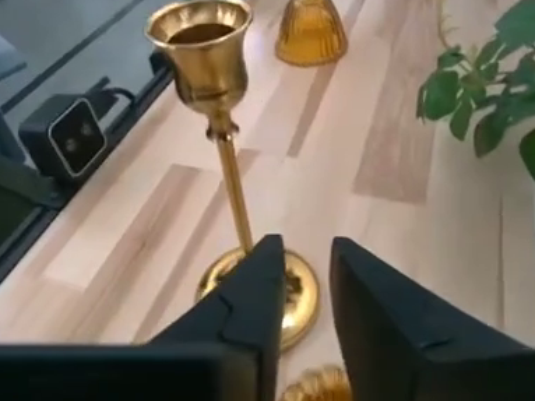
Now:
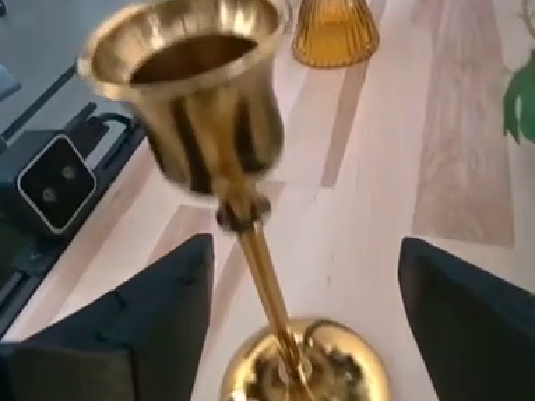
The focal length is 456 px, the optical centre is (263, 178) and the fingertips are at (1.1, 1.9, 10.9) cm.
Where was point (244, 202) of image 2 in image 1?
[223, 121]
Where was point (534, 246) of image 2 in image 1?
[439, 207]
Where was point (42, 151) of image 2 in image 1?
[68, 109]
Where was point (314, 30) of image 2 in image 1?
[294, 33]
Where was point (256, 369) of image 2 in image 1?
[219, 277]
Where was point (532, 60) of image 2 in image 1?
[437, 65]
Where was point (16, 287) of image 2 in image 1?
[36, 218]
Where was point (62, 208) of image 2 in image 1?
[79, 158]
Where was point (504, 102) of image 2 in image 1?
[418, 94]
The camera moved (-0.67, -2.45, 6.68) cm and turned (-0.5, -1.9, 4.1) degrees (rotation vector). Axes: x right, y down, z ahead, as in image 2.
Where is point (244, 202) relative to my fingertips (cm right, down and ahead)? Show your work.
Same point in image 1: (223, 121)
Lens distortion: small
Corrected for the turn = (223, 121) rotated by (0.5, 1.9, -4.1) degrees = (234, 120)
Disparity in y = 120 - 202 = -82 px
Pixels from centre = 120 - 178 = -58 px
Depth = (focal length × move down - pixels from centre × move ahead) / disparity = (456 × (-2.45) - (-58) × 6.68) / (-82) = (-1117.2 - (-387.44)) / (-82) = -729.76 / (-82) = 8.9 cm
Right of the camera = (x - centre x) × depth / focal length = (244 - 263) × 8.9 / 456 = -0.4 cm
Down from the camera = (y - centre y) × depth / focal length = (202 - 178) × 8.9 / 456 = 0.5 cm
From the fingertips = (right, down, depth) - fingertips = (-0.4, 0.5, 8.9) - (1.1, 1.9, 10.9) = (-1.5, -1.4, -2.0) cm
Between the fingers? no
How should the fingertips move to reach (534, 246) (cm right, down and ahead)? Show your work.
Same point in image 1: (439, 207)
Lens distortion: small
Corrected for the turn = (439, 207) rotated by (0.5, 1.9, -4.1) degrees = (458, 190)
Disparity in x = 458 - 534 = -76 px
Pixels from centre = 458 - 263 = 195 px
Depth = (focal length × move right - pixels from centre × move ahead) / disparity = (456 × (-0.67) - 195 × 6.68) / (-76) = (-305.52 - 1302.6) / (-76) = -1608.12 / (-76) = 21.2 cm
Right of the camera = (x - centre x) × depth / focal length = (534 - 263) × 21.2 / 456 = 12.6 cm
Down from the camera = (y - centre y) × depth / focal length = (246 - 178) × 21.2 / 456 = 3.2 cm
From the fingertips = (right, down, depth) - fingertips = (12.6, 3.2, 21.2) - (1.1, 1.9, 10.9) = (11.5, 1.3, 10.3) cm
Between the fingers? no
